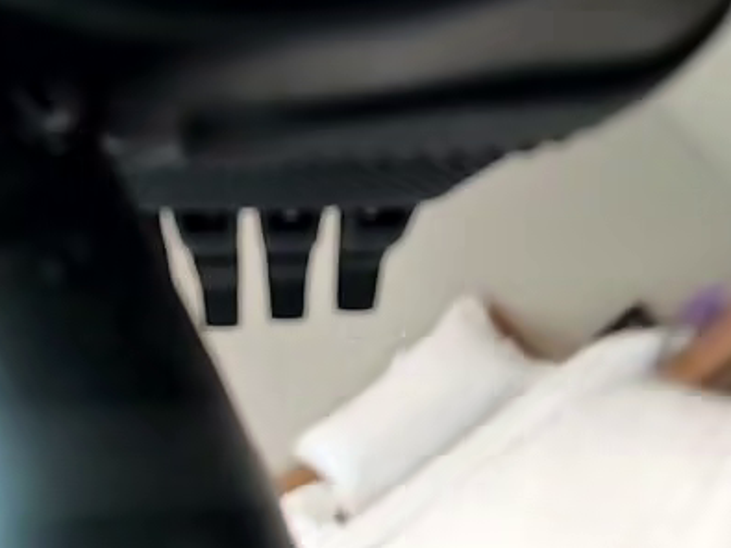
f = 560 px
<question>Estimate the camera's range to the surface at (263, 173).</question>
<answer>7.8 cm</answer>
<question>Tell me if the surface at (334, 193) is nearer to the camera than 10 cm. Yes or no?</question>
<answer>Yes</answer>
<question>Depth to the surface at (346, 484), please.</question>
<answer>138.6 cm</answer>
